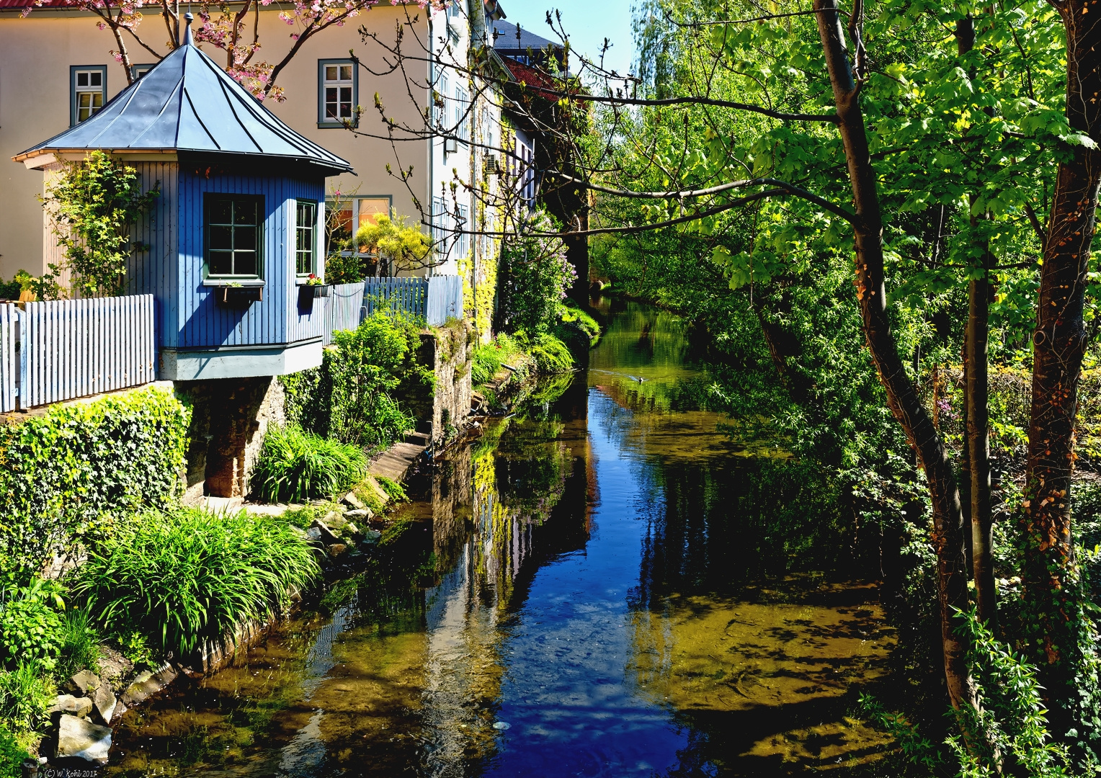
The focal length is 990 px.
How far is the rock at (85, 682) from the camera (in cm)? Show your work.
Edges: (70, 693), (92, 671)
Actual span ≈ 27.4 cm
Apparent span = √((92 − 70)² + (693 − 671)²) = 31 px
Distance = focal length × actual span ÷ apparent span = 990 × 27.4 ÷ 31 = 875.0 cm
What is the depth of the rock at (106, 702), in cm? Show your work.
Edges: (101, 682), (109, 723)
Actual span ≈ 37.0 cm
Apparent span = √((109 − 101)² + (723 − 682)²) = 42 px
Distance = focal length × actual span ÷ apparent span = 990 × 37.0 ÷ 42 = 872.1 cm
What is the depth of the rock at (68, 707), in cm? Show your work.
Edges: (49, 702), (92, 708)
Actual span ≈ 37.6 cm
Apparent span = √((92 − 49)² + (708 − 702)²) = 43 px
Distance = focal length × actual span ÷ apparent span = 990 × 37.6 ÷ 43 = 865.7 cm
